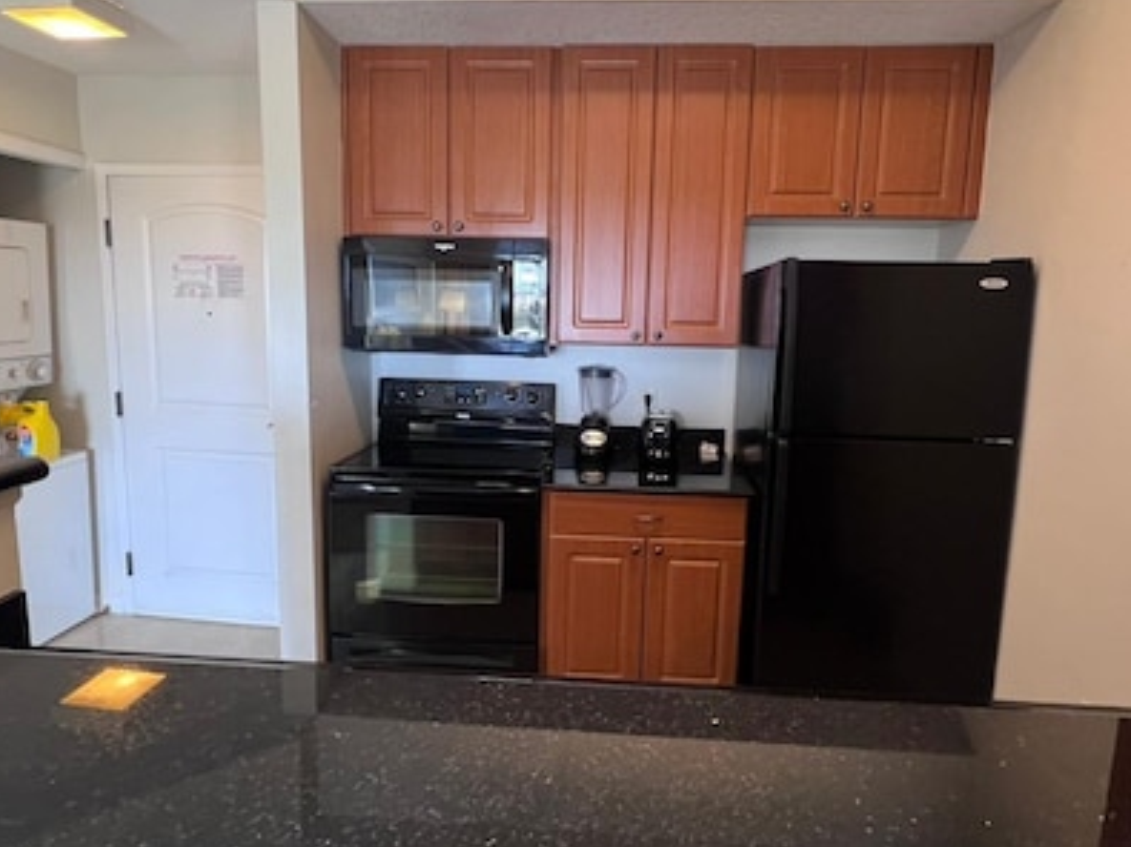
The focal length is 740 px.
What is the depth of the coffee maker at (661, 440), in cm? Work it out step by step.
Opposite edges: (653, 395), (653, 487)
Actual size ≈ 32.0 cm
Apparent size = 487 − 395 = 92 px
Depth = focal length × actual size / apparent size = 740 × 32.0 / 92 = 257.4 cm
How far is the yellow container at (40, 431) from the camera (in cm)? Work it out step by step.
Opposite edges: (40, 398), (46, 462)
Actual size ≈ 25.8 cm
Apparent size = √((46 − 40)² + (462 − 398)²) = 64 px
Depth = focal length × actual size / apparent size = 740 × 25.8 / 64 = 298.3 cm
